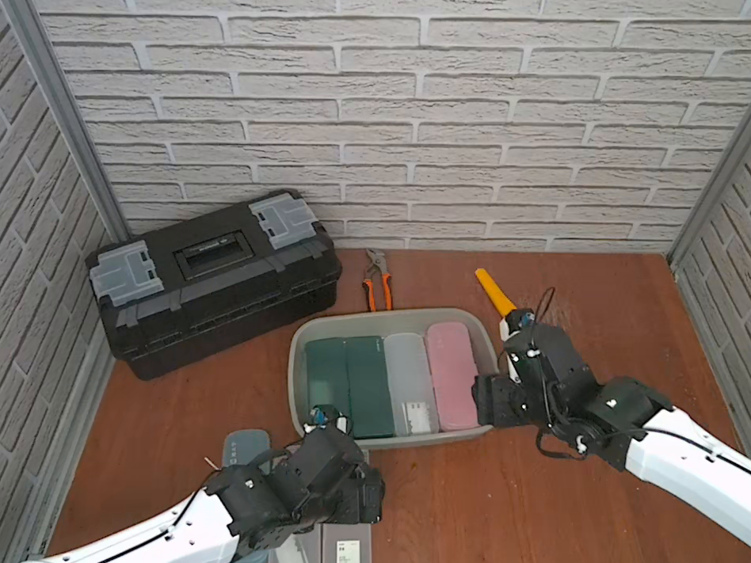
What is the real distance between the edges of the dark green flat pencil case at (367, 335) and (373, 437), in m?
0.20
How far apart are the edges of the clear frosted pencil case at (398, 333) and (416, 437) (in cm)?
20.2
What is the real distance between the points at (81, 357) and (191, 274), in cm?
32.8
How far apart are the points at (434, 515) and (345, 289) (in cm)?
48.0
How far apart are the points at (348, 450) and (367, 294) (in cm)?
54.7
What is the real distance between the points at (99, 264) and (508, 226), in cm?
79.8
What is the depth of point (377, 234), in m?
1.23
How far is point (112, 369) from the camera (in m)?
1.05
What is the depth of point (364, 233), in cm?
123.0
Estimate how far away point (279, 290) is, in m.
1.01
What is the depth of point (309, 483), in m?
0.60
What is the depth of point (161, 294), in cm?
92.9
